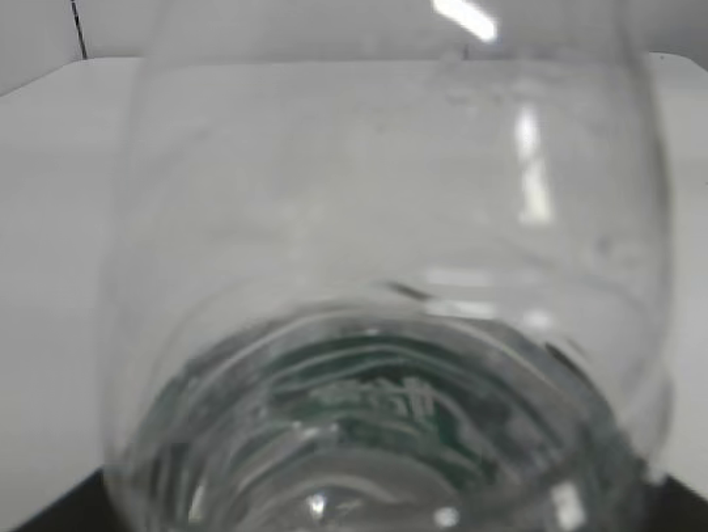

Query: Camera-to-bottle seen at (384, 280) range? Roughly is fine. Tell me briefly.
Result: Somewhere near 0.28 meters.
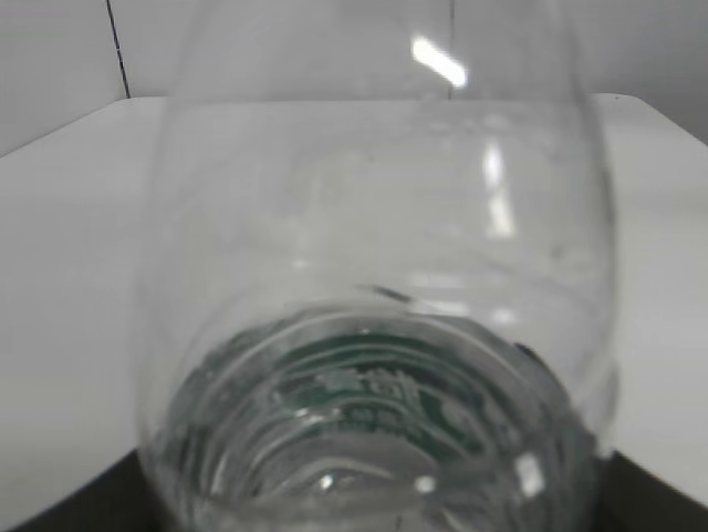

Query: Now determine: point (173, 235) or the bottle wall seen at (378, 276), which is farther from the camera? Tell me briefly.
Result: Point (173, 235) is further away.
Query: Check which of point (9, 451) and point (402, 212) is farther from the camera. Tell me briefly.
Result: Point (402, 212) is farther.
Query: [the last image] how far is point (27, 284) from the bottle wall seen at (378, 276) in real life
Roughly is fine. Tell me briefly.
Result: Just about 0.19 meters.
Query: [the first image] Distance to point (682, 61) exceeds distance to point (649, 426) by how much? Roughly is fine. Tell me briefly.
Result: Just about 0.37 meters.
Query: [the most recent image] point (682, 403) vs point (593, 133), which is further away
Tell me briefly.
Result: Point (593, 133) is the farther one.
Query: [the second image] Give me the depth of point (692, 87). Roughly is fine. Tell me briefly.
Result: Looks like 0.62 meters.
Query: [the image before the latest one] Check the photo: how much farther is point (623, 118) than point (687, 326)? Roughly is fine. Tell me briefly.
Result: About 0.20 meters further away.
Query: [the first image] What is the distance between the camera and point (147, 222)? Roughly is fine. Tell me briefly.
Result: That's 0.34 meters.
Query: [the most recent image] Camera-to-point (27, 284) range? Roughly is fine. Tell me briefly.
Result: Somewhere near 0.29 meters.
